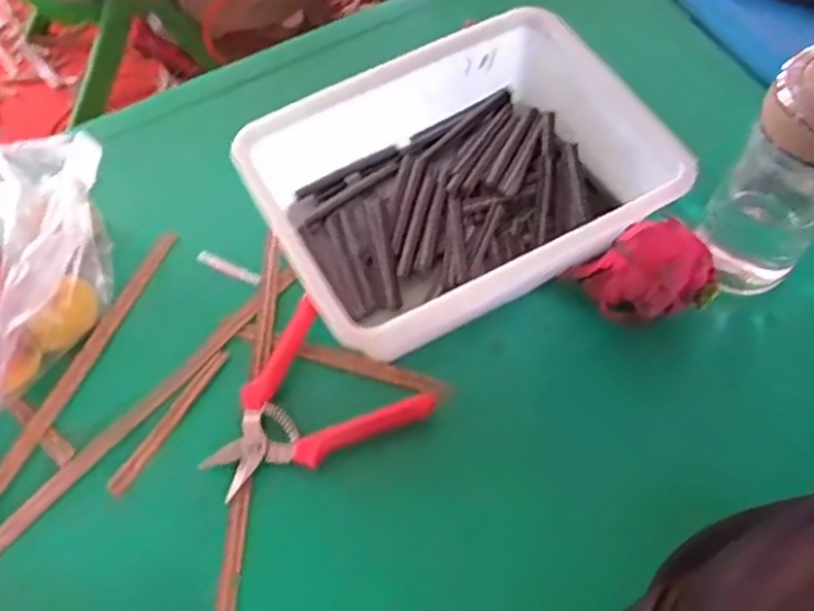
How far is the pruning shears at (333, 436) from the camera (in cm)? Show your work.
Edges: (317, 314), (199, 468)
Actual size across the line of sight ≈ 12.7 cm
Apparent size = √((317 - 199)² + (468 - 314)²) = 194 px
Focal length ≈ 740 px
Depth = focal length · actual size / apparent size = 740 · 12.7 / 194 = 48.4 cm
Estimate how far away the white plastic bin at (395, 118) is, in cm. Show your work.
Edges: (288, 259), (631, 88)
Actual size across the line of sight ≈ 28.1 cm
Apparent size = √((631 - 288)² + (259 - 88)²) = 383 px
Depth = focal length · actual size / apparent size = 740 · 28.1 / 383 = 54.3 cm
